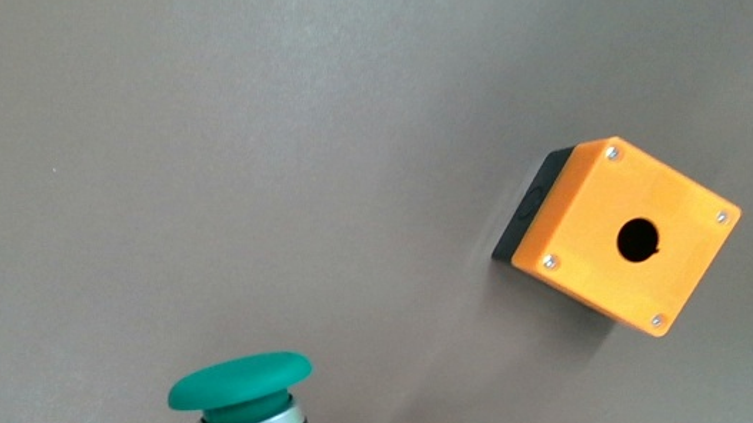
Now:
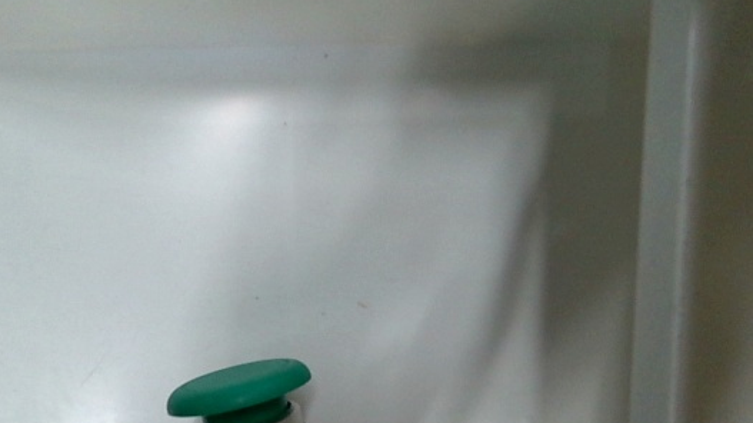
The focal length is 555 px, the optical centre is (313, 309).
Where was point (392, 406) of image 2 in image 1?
out of view
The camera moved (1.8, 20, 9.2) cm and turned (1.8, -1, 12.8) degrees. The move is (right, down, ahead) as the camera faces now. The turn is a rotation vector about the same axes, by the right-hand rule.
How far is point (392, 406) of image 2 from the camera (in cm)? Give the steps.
In image 1: out of view, so can't triangulate
Depth ~ 17.3 cm
